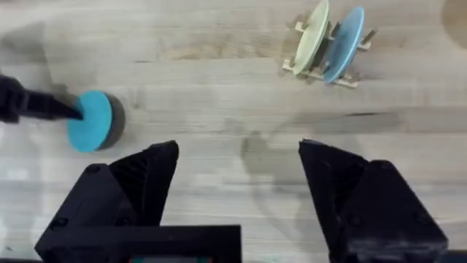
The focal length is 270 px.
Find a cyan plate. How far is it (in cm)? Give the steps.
Position in the image: (90, 130)
Opposite edges: (77, 150), (104, 93)
Apparent span = √((104 - 77)² + (150 - 93)²) = 63 px
Actual span ≈ 11.7 cm
Depth = focal length × actual span / apparent span = 270 × 11.7 / 63 = 50.1 cm
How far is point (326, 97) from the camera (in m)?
0.460
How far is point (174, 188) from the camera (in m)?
0.488
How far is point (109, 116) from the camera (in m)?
0.485
